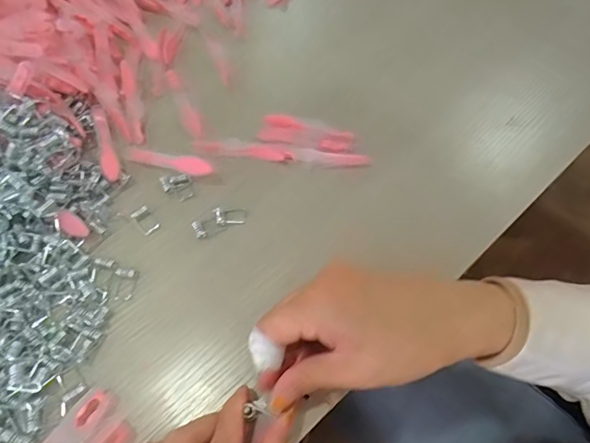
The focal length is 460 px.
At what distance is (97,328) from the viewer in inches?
12.28

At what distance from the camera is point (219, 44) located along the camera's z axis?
0.44 meters

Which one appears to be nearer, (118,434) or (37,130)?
(118,434)

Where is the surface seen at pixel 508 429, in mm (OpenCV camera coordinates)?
(204, 198, 435)

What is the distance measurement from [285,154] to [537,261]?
963mm

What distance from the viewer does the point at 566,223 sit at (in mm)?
1132

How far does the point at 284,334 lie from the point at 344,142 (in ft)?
0.60

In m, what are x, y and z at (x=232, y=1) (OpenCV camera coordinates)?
(-0.063, -0.221, 0.458)

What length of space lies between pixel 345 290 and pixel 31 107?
28.1 cm

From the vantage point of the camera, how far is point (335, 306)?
24.7 cm

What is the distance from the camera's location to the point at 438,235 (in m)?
0.55

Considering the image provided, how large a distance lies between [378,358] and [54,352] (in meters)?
0.21

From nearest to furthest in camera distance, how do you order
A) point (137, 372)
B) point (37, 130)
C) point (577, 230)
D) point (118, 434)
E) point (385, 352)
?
1. point (385, 352)
2. point (118, 434)
3. point (137, 372)
4. point (37, 130)
5. point (577, 230)

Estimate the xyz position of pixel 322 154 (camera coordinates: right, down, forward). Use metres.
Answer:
(0.022, -0.053, 0.363)

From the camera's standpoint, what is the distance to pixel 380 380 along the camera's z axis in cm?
25.0

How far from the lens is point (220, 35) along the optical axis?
1.453ft

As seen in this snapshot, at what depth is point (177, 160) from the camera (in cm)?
36.3

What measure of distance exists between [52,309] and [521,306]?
0.30m

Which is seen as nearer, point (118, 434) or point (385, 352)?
point (385, 352)

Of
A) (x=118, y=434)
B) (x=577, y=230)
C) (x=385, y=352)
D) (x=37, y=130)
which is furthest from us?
(x=577, y=230)

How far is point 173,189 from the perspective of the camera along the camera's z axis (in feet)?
1.19

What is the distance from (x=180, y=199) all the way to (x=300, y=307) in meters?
0.16

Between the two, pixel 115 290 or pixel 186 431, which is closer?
pixel 186 431
